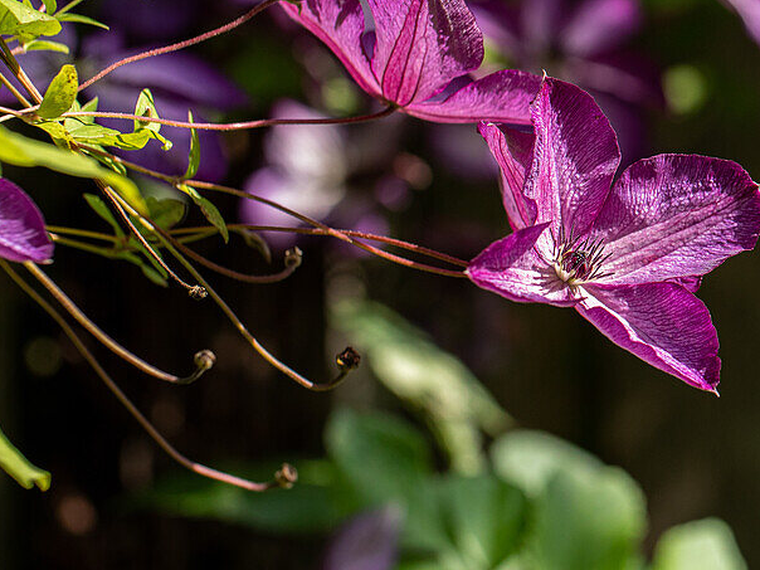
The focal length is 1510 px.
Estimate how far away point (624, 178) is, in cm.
28.7
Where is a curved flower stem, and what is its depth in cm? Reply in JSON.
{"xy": [229, 125], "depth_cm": 27.6}
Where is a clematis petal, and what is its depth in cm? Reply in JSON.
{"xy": [676, 219], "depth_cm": 29.0}
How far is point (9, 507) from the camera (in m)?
0.584
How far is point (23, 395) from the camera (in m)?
0.581
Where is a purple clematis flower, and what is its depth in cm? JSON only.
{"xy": [617, 233], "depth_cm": 29.0}
